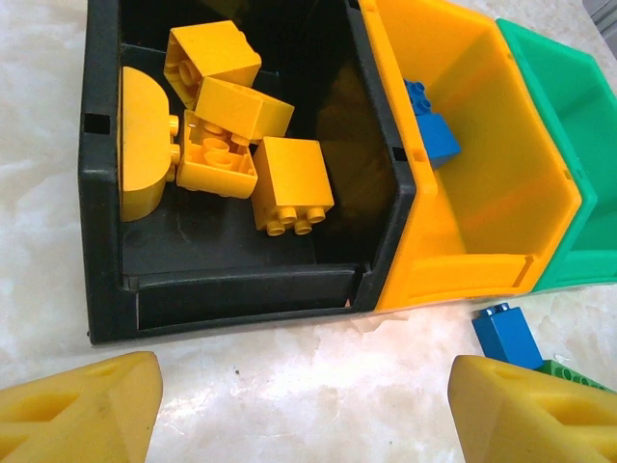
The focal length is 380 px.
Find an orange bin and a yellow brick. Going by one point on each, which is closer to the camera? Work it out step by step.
Orange bin: at (492, 214), depth ~ 24.9 cm
Yellow brick: at (213, 48), depth ~ 19.7 cm
Comparison: 19.7 < 24.9
Answer: yellow brick
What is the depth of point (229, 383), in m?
0.172
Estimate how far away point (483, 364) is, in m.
0.083
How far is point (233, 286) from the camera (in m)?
0.146
